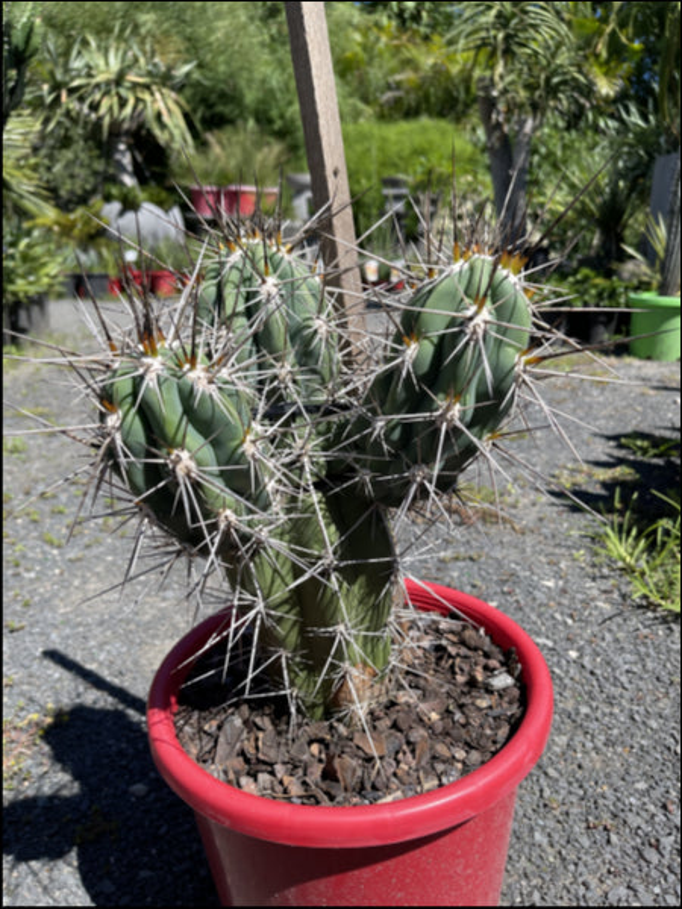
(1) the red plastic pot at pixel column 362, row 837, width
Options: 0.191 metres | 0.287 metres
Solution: 0.287 metres
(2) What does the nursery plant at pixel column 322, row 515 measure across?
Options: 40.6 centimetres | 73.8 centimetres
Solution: 40.6 centimetres
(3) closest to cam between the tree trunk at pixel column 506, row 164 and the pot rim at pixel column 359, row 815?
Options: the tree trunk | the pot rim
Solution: the pot rim
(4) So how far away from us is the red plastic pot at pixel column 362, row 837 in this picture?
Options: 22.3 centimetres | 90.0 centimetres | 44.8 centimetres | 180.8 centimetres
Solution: 90.0 centimetres
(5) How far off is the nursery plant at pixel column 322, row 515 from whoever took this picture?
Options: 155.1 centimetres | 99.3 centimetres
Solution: 99.3 centimetres
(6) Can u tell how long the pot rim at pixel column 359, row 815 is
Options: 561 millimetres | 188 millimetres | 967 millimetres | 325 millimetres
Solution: 325 millimetres
